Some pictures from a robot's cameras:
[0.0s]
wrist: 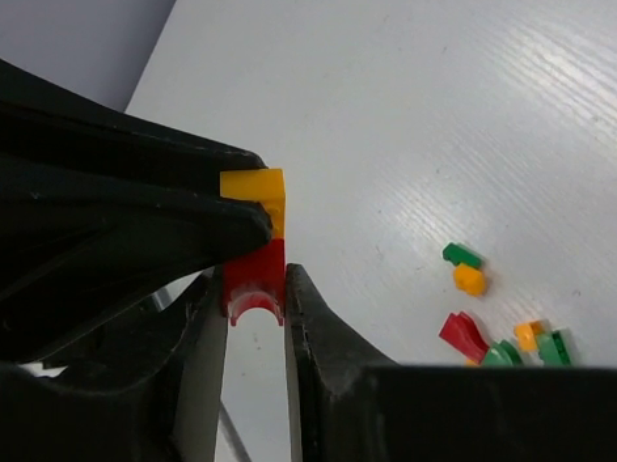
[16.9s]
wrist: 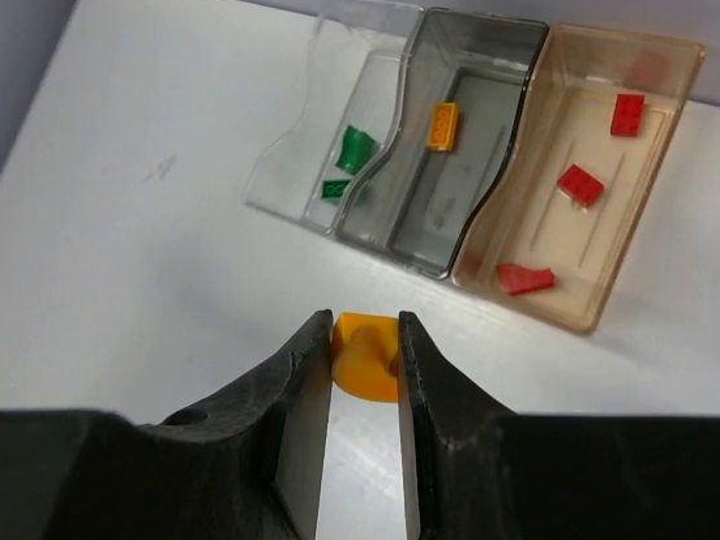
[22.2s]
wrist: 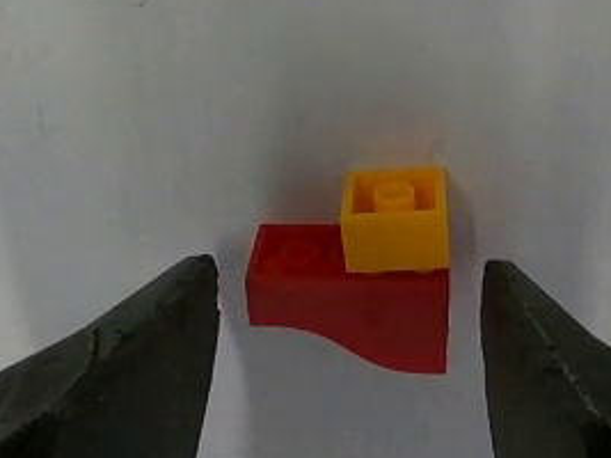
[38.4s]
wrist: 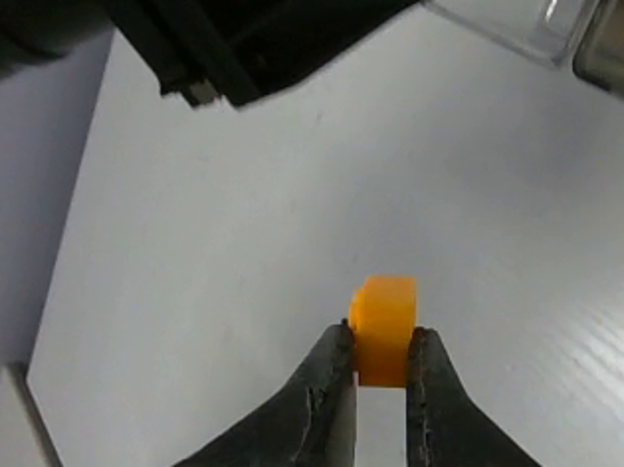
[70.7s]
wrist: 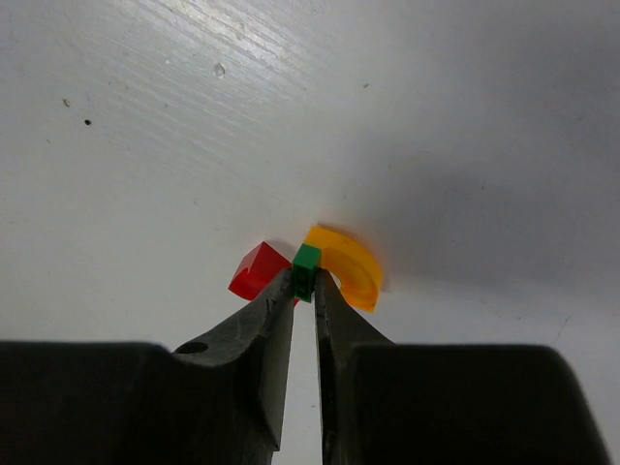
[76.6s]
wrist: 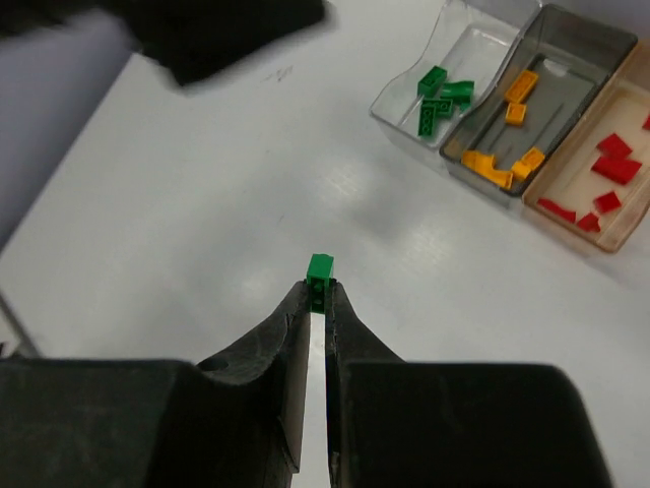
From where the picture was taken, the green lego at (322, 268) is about 5.5 inches away.
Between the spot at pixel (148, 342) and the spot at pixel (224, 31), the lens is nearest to the spot at pixel (224, 31).
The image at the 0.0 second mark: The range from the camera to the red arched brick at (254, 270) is 5.1 inches.
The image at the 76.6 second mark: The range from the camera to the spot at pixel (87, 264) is 22.3 inches.
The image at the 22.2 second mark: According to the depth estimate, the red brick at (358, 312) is 5.6 inches from the camera.
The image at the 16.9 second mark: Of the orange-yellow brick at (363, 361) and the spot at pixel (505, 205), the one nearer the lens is the orange-yellow brick at (363, 361).
